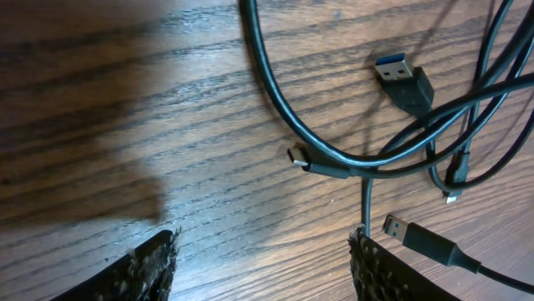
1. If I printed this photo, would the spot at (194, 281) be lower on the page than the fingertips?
yes
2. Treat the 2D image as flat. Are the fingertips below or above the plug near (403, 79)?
below
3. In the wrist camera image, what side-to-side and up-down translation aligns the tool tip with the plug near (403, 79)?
right: 2.3 inches, up: 1.9 inches
